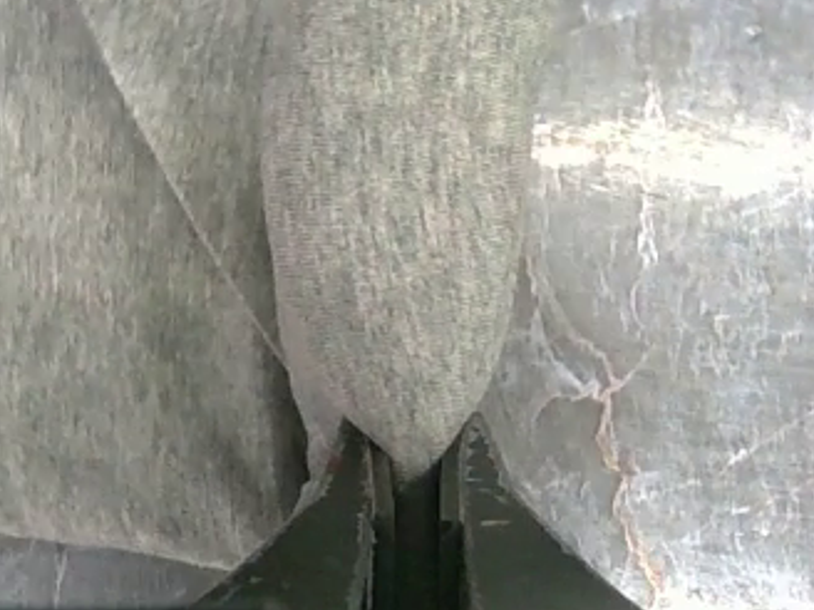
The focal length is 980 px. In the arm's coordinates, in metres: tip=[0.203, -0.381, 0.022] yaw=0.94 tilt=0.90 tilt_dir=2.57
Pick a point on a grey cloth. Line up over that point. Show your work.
Grey cloth: pixel (155, 202)
Where the gripper would land: (430, 432)
Offset right in the image ≈ -0.044 m
Offset up in the image ≈ 0.038 m
Image right, in the arm's axes = (cos(yaw), sin(yaw)) = (cos(0.94), sin(0.94)) = (0.590, 0.808)
Image up, in the arm's axes = (-sin(yaw), cos(yaw)) = (-0.808, 0.590)
Move = offset right × image right + offset up × image up = -0.044 × (0.590, 0.808) + 0.038 × (-0.808, 0.590) = (-0.057, -0.013) m
Goal = tip + move = (0.203, -0.381) + (-0.057, -0.013) = (0.146, -0.394) m
Distance to move = √((-0.057)² + (-0.013)²) = 0.058 m
Lined up already (within 0.02 m)? 0.058 ≥ 0.02, so no
